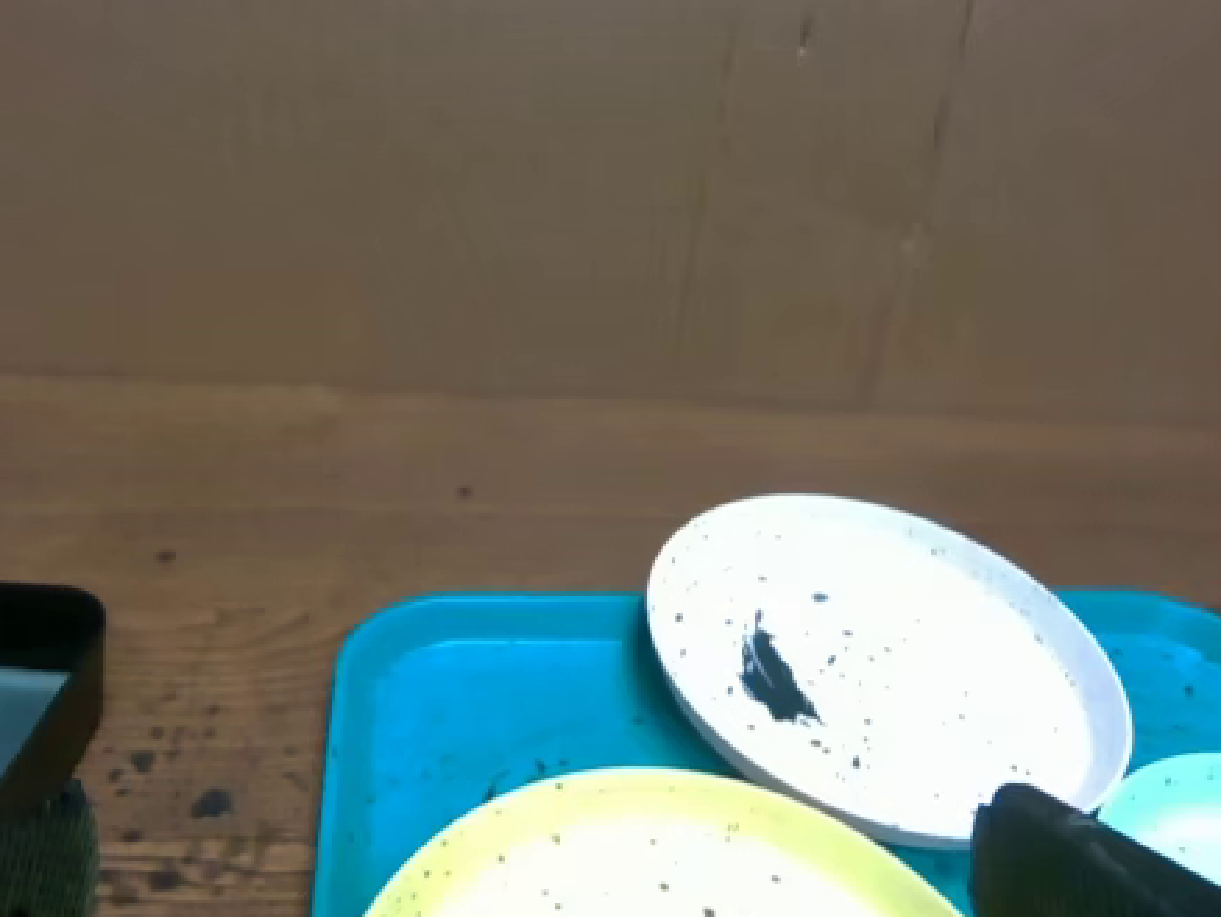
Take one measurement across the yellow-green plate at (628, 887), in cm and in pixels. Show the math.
Actual span ≈ 15.9 cm
Edges: (386, 886), (929, 886)
Span in the image = 929 - 386 = 543 px
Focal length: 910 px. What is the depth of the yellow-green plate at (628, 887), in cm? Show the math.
Depth = focal length · actual span / span in the image = 910 · 15.9 / 543 = 26.6 cm
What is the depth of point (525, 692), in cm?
35.3
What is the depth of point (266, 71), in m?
0.51
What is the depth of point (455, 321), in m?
0.59
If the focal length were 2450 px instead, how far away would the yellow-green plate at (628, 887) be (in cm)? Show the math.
Depth = focal length · actual span / span in the image = 2450 · 15.9 / 543 = 71.7 cm
